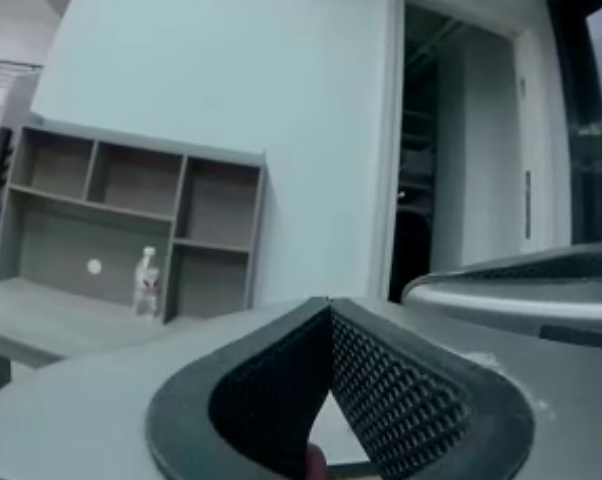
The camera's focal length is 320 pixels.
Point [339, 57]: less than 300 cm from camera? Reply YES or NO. YES
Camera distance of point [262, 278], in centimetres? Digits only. 113.0
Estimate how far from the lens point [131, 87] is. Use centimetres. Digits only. 98.4
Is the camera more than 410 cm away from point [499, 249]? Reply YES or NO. NO
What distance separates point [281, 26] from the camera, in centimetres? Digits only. 105.1
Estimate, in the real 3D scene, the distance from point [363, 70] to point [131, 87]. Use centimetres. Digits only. 90.3
